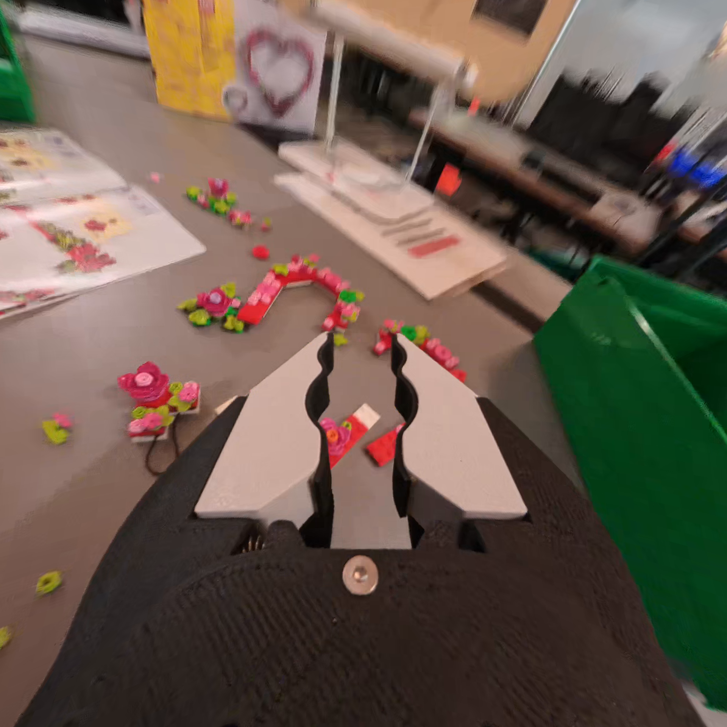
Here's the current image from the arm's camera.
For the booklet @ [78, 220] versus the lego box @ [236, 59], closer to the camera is the booklet.
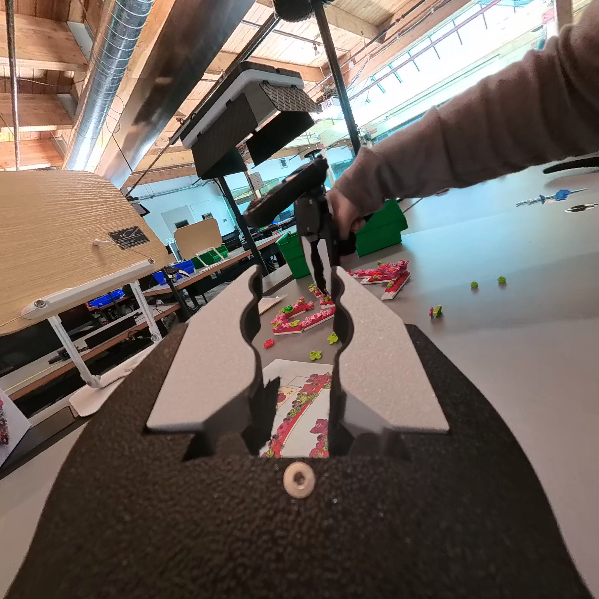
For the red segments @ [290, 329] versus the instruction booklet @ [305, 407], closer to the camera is the instruction booklet.
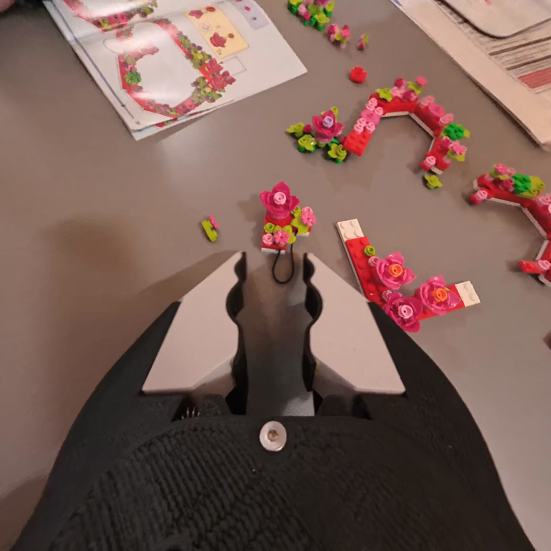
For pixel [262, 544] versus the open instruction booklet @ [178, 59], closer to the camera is pixel [262, 544].
